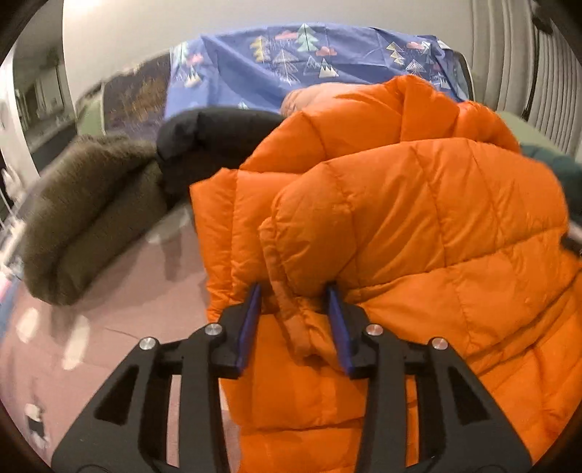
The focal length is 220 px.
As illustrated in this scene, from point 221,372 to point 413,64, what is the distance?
1.183 meters

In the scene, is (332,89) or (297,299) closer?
(297,299)

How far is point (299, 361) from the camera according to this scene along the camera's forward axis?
0.096m

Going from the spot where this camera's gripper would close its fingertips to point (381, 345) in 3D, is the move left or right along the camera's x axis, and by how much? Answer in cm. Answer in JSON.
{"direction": "right", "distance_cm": 3.2}

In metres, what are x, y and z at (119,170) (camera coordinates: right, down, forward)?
(-0.175, -0.062, 0.173)

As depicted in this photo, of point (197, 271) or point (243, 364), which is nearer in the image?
point (243, 364)

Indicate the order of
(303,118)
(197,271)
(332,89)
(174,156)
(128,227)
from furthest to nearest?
(332,89) > (128,227) > (197,271) > (174,156) > (303,118)

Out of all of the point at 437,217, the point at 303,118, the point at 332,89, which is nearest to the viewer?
the point at 437,217

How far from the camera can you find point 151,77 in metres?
0.693

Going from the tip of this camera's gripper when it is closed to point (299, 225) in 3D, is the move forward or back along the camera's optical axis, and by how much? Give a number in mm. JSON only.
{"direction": "back", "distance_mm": 27}

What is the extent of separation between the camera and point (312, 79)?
741 mm

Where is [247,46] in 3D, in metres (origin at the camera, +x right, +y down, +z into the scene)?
(-0.179, -0.773, 0.685)

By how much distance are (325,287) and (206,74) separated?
3.170ft

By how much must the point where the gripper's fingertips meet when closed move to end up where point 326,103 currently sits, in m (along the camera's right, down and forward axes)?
(0.025, -0.123, 0.005)

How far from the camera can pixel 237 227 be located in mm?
116

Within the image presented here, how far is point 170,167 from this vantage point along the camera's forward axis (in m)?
0.162

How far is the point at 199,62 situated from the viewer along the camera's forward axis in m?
0.684

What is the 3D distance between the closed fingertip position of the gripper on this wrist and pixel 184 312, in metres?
0.087

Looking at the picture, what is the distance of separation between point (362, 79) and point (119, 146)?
91.7cm

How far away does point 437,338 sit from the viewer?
6.5cm

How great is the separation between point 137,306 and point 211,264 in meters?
0.110

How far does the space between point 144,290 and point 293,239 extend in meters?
0.156

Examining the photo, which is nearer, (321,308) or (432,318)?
(432,318)

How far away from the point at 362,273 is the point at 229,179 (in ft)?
0.296

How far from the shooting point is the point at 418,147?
111 mm

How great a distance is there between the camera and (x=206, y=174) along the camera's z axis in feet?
0.582

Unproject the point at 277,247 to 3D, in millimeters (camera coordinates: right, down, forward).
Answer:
(-6, 8, 106)
